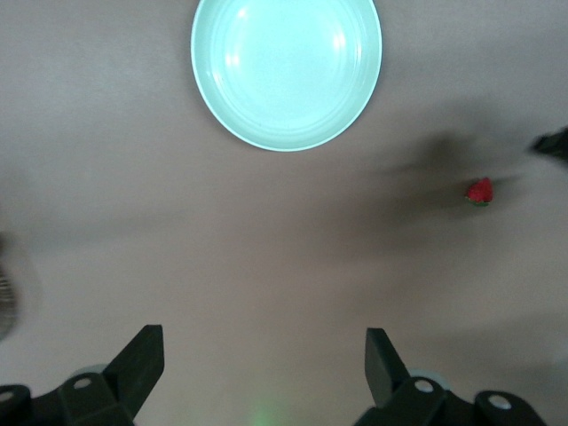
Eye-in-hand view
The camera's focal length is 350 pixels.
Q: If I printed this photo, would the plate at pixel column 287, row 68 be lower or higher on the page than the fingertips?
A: higher
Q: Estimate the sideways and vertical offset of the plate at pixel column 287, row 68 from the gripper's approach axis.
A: 1.0cm right and 20.7cm up
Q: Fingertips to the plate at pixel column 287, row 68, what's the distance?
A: 31.5cm
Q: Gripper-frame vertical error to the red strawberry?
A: 6.8cm up
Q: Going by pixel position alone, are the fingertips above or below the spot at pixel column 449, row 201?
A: below
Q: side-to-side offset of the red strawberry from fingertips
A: 26.0cm right
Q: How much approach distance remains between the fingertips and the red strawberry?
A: 28.5cm
